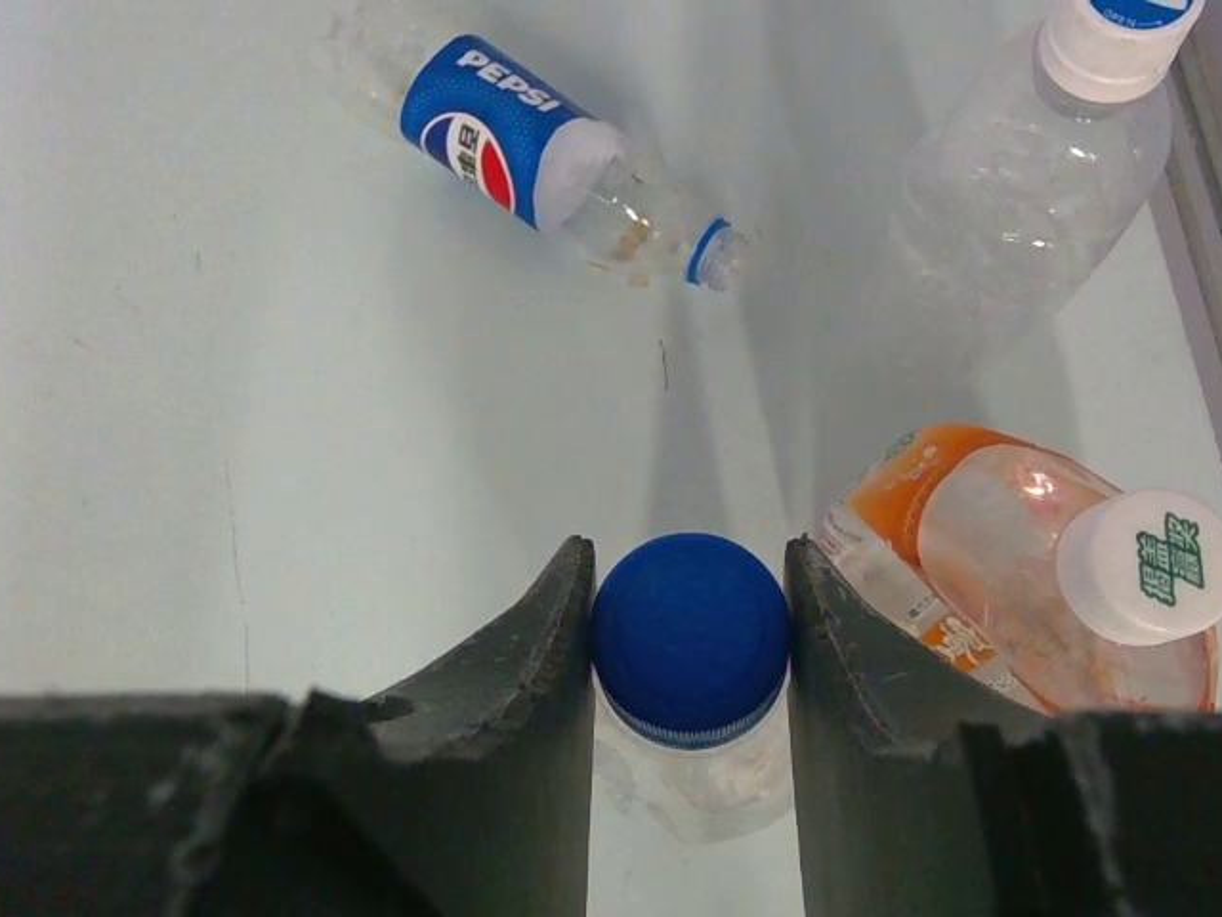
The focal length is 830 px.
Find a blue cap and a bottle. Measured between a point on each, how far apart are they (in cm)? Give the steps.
Blue cap: pixel (690, 610), depth ~ 11.9 cm
Bottle: pixel (447, 96), depth ~ 36.4 cm
Difference across the image ~ 21.4 cm
Depth difference = 36.4 - 11.9 = 24.5 cm
Distance = sqrt(difference across the image**2 + depth difference**2) = sqrt(21.4**2 + 24.5**2) = 32.5 cm
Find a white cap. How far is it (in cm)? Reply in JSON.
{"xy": [1112, 39], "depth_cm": 18.4}
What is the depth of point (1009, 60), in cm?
21.4
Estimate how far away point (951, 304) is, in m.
0.297
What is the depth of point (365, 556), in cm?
35.9
